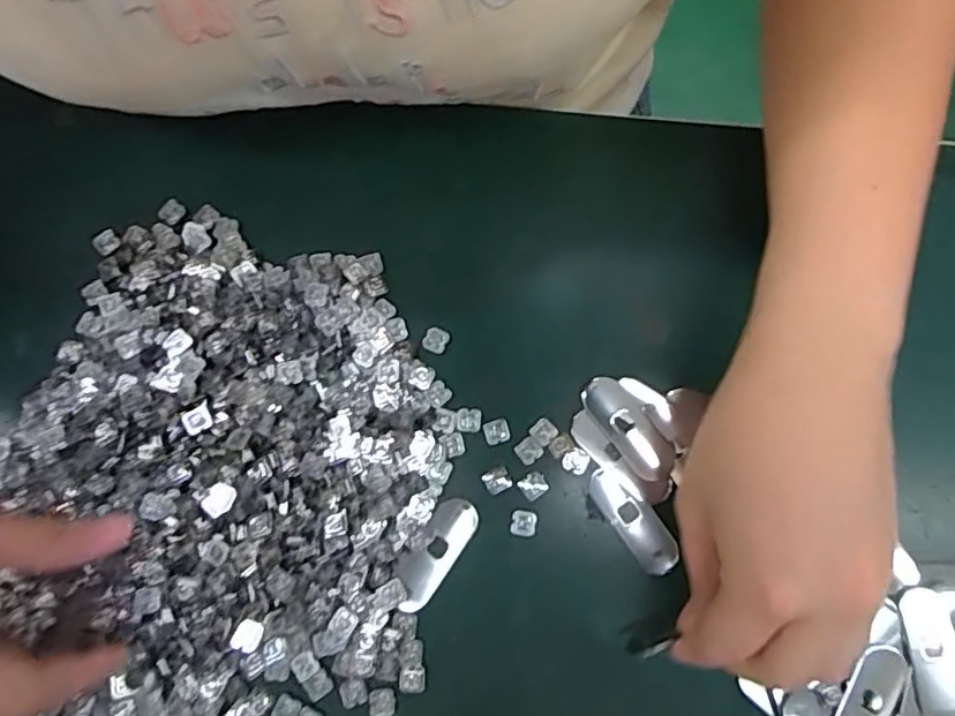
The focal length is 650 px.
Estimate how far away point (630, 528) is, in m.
0.278
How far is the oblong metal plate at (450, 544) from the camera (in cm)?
27.8
